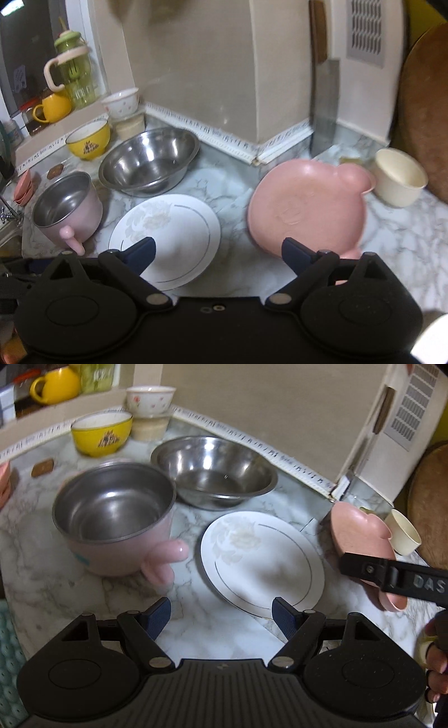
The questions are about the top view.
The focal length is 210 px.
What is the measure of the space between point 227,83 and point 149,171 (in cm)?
22.7

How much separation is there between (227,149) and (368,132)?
291 millimetres

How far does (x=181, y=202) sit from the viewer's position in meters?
0.305

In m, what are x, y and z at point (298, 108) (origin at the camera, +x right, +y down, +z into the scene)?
(0.129, -0.133, 0.306)

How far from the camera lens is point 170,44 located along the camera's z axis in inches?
11.75

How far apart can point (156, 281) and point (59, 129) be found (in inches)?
20.52

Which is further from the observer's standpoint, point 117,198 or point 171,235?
point 117,198

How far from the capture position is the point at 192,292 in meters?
0.209

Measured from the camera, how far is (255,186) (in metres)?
0.307

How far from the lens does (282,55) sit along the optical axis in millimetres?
223

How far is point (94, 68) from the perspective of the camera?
480mm

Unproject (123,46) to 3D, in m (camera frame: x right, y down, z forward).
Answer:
(-0.274, -0.409, 0.441)

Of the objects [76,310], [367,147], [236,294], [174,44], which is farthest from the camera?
[367,147]

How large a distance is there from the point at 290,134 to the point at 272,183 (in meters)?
0.093

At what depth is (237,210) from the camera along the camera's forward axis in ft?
0.965

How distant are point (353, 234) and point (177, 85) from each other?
1.246ft

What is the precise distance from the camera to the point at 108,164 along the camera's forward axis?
344 mm

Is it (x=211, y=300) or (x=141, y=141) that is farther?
(x=141, y=141)

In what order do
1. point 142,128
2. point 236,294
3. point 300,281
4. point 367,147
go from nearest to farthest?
point 300,281, point 236,294, point 367,147, point 142,128

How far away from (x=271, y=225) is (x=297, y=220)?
3.7cm

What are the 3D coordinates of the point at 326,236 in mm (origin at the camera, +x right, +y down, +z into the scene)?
(136, 59, 238)

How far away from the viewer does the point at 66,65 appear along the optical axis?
1.225 feet

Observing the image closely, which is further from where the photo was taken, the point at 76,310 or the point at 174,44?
the point at 174,44
